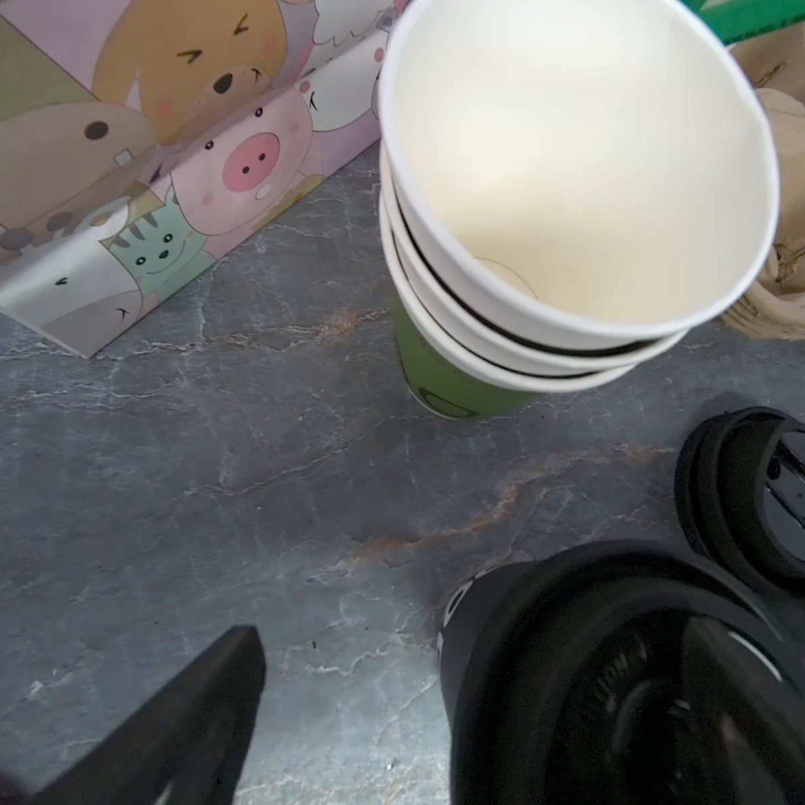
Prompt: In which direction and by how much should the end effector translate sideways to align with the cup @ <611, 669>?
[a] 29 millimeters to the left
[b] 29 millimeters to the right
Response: [b]

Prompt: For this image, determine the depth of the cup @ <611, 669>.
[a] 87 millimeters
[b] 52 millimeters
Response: [a]

